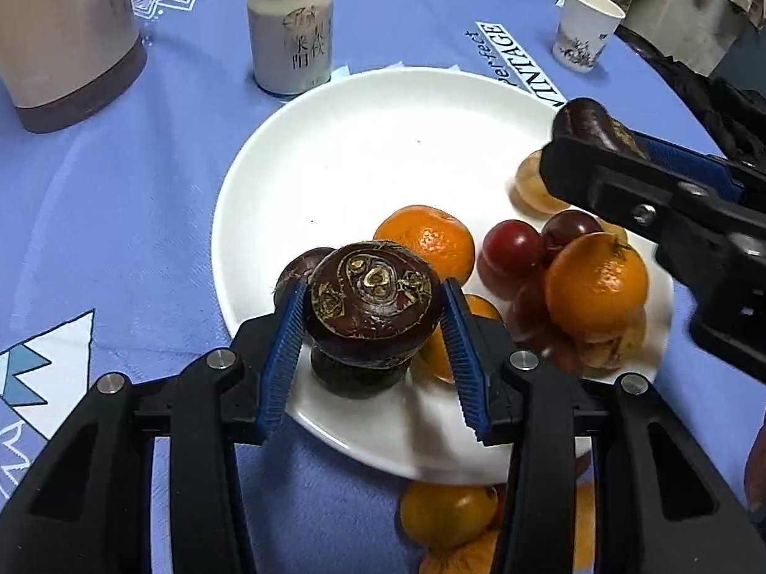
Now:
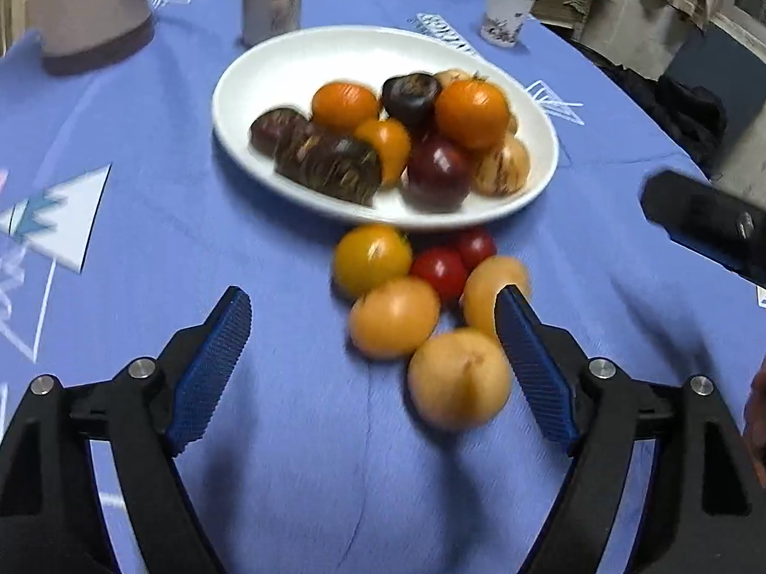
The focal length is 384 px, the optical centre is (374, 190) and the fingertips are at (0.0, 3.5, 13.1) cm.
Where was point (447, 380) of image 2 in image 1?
out of view
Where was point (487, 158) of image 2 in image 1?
[601, 345]
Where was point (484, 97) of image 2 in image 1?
[614, 278]
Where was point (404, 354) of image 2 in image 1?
out of view
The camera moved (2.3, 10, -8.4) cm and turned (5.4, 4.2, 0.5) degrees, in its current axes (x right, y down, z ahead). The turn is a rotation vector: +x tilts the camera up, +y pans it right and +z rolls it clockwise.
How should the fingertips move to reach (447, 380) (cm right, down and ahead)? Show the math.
Same point in image 1: out of view, so can't triangulate
Depth ≈ 13.4 cm
Right of the camera ≈ 2.9 cm
Down from the camera ≈ 7.4 cm
From the fingertips = (right, down, depth) - fingertips = (2.9, 7.4, 13.4) - (0.0, 3.5, 13.1) = (2.9, 3.9, 0.3) cm
Is that point where the fingertips would close? no
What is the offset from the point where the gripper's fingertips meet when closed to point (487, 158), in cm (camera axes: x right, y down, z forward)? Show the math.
Same point in image 1: (601, 345)
Lens distortion: too large to triangulate
Depth ≈ 22.9 cm
Right of the camera ≈ 7.0 cm
Down from the camera ≈ -1.9 cm
From the fingertips = (right, down, depth) - fingertips = (7.0, -1.9, 22.9) - (0.0, 3.5, 13.1) = (7.0, -5.4, 9.8) cm
Is that point where the fingertips would close? no
